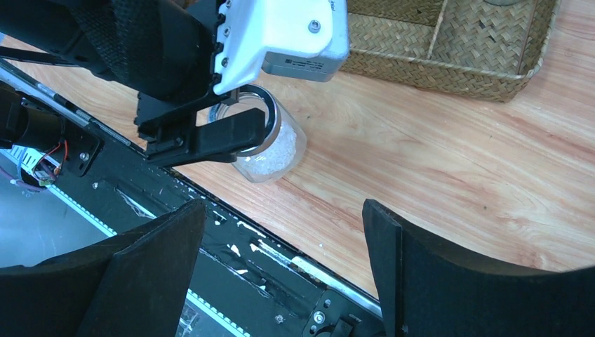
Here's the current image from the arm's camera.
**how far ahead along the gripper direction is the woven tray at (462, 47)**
26.6 cm

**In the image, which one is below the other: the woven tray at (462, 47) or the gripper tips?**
the gripper tips

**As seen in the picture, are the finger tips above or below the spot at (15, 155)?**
below

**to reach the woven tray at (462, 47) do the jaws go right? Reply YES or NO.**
YES

